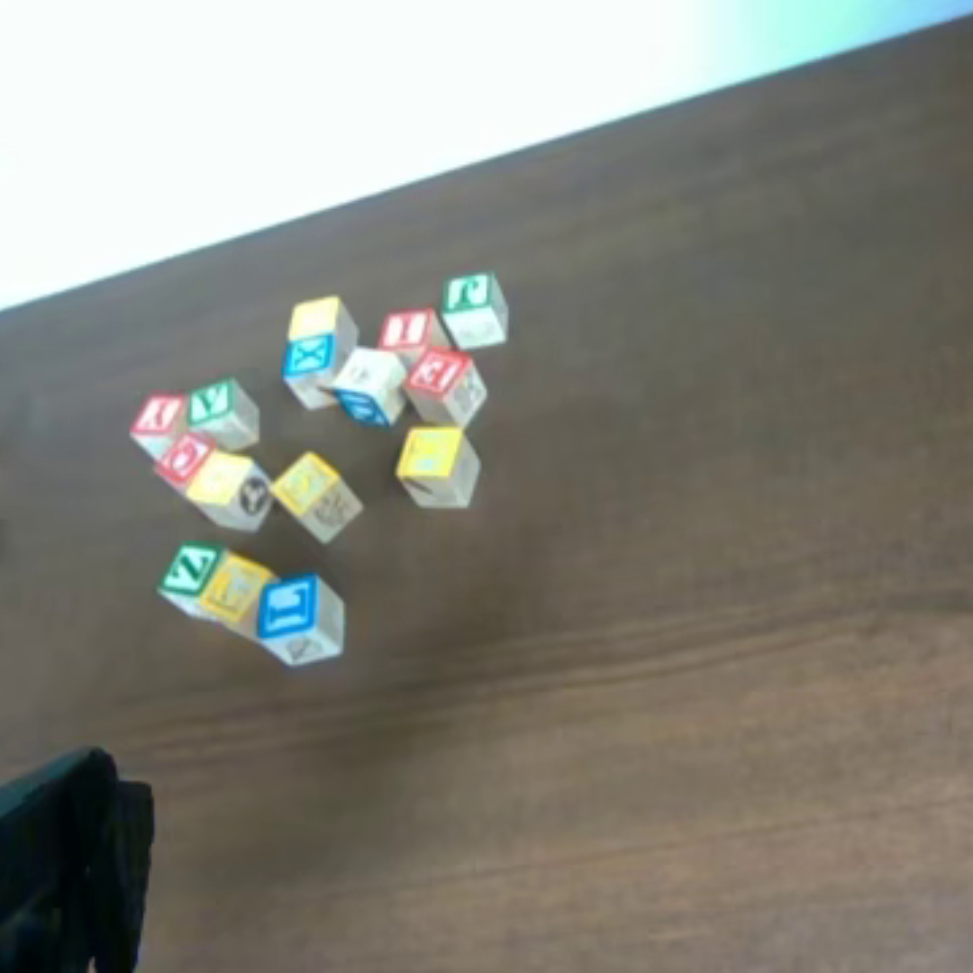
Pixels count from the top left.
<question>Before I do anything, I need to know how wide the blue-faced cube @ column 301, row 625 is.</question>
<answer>4.0 cm</answer>
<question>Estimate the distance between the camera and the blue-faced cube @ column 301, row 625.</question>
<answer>41.4 cm</answer>
